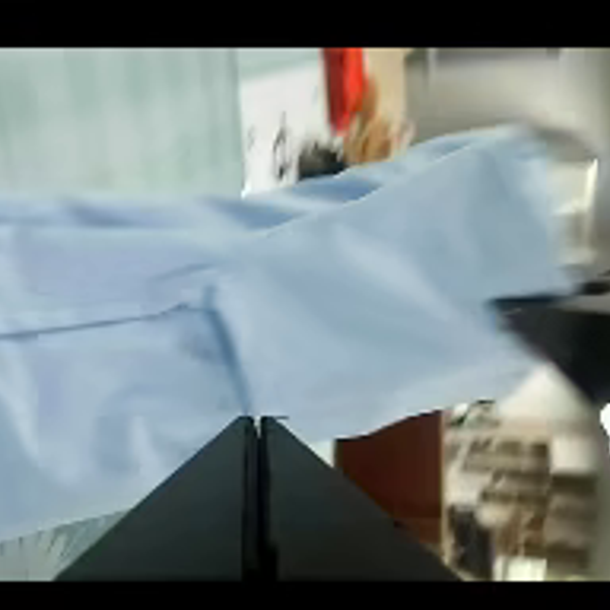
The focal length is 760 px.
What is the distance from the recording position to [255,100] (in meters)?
0.848

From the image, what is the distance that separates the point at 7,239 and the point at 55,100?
97 mm

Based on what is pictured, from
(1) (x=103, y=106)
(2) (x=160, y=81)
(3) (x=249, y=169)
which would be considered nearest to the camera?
(1) (x=103, y=106)

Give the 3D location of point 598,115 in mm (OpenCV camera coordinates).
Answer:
(1161, -749, 3103)

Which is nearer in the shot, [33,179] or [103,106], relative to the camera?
[33,179]

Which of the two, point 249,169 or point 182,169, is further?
point 249,169

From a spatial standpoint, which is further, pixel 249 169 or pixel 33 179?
pixel 249 169

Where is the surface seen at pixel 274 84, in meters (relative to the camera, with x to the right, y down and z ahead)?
(-0.037, -0.270, 0.940)

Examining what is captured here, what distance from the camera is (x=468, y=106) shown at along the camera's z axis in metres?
3.185

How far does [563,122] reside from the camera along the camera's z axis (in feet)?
10.263

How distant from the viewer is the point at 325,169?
122.7cm

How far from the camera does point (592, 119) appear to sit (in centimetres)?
310.8

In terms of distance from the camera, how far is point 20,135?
1.302ft

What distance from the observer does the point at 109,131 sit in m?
0.498

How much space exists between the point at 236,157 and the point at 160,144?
19.9cm

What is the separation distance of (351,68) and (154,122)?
0.870 m

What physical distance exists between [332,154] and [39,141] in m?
0.923

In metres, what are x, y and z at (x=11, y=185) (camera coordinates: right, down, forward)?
(-0.151, -0.062, 0.388)

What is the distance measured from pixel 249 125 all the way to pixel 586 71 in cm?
263.7

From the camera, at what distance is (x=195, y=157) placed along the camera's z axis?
2.162ft

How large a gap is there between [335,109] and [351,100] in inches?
3.95

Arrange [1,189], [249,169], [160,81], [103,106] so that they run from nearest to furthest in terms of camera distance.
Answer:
[1,189]
[103,106]
[160,81]
[249,169]

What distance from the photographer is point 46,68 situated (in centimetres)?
42.2
